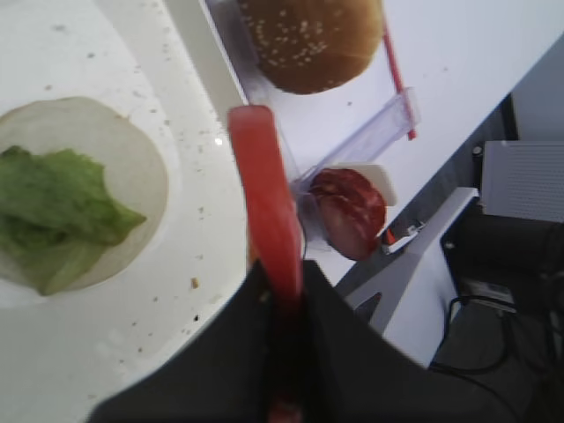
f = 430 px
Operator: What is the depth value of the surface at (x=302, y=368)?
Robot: I'd estimate 101 millimeters.
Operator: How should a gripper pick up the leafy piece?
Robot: Pinch it lightly so the soft leaf doesn't tear or get crushed.
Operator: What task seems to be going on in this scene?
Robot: Putting together a sandwich or burger
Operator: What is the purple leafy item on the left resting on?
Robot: It's green, not purple; it rests on something pale and round.
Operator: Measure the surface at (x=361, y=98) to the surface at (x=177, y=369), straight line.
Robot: About 330 millimeters.
